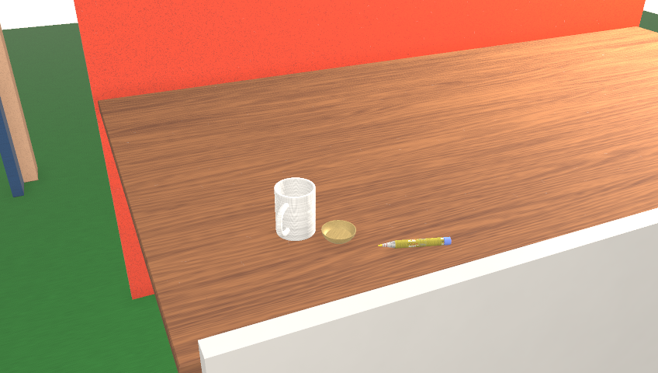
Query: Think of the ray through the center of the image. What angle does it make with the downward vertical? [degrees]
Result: around 61 deg
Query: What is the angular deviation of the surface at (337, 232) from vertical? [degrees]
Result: around 89 deg
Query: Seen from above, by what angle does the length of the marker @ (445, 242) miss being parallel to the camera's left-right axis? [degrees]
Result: around 7 deg
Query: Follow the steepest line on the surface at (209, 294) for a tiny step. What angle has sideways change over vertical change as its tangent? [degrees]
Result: around 90 deg
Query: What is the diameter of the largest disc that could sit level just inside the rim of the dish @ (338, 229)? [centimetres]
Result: around 6 cm
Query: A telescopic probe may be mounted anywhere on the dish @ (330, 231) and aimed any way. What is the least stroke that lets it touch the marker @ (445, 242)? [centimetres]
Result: around 4 cm
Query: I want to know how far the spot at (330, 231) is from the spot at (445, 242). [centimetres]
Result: around 20 cm
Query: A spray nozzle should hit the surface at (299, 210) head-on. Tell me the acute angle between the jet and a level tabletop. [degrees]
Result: around 0 deg
